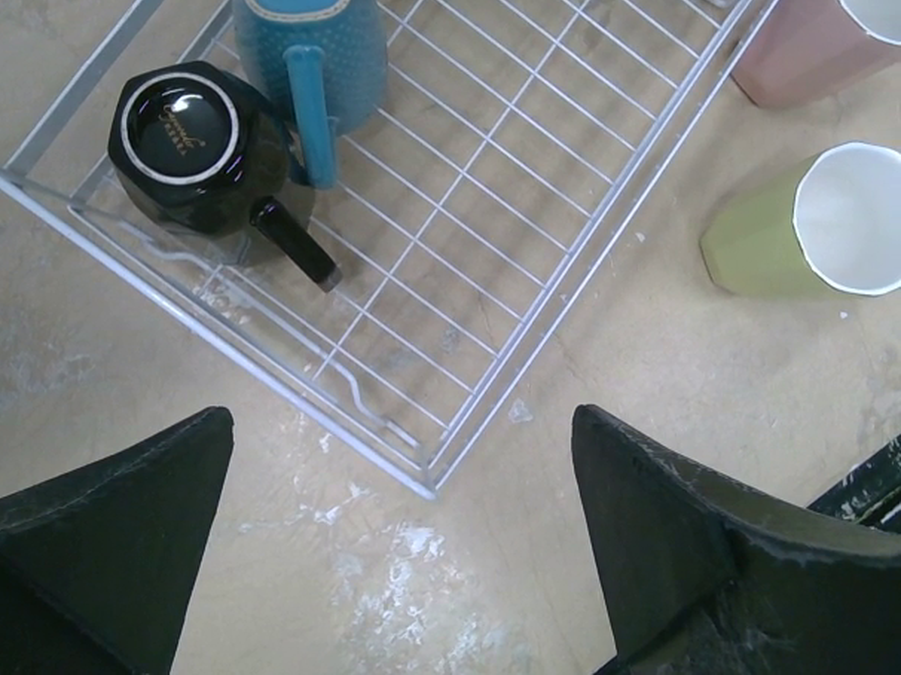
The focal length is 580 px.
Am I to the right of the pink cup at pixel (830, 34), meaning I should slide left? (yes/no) no
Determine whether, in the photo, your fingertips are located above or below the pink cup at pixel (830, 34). In the photo, the fingertips are below the pink cup at pixel (830, 34).
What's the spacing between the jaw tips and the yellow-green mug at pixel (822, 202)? Approximately 32.9 cm.
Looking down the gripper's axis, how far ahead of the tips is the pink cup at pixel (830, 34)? Close to 25.8 cm.
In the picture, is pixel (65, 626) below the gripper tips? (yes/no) Yes.
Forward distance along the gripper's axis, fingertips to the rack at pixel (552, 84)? Around 31.9 cm forward.
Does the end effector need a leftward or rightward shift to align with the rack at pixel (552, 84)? The rack at pixel (552, 84)? right.
